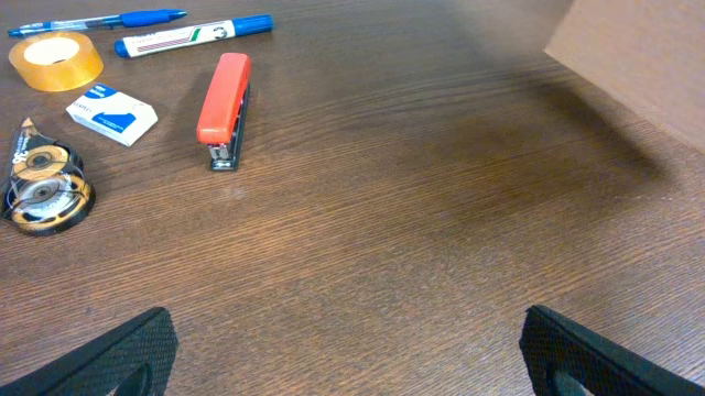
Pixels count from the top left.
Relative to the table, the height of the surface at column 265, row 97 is 0 centimetres.
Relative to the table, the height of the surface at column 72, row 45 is 2 centimetres.
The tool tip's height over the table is 10 centimetres.
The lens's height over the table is 20 centimetres.
